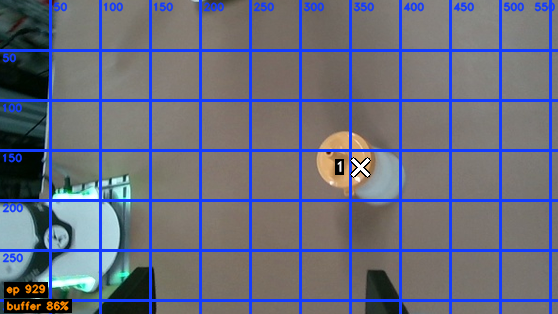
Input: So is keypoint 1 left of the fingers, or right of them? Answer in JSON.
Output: {"estimate": "right"}
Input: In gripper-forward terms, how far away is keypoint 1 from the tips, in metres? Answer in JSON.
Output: {"estimate_m": 0.167}
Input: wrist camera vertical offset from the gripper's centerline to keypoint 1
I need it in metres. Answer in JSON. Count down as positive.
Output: {"down_m": -0.021}
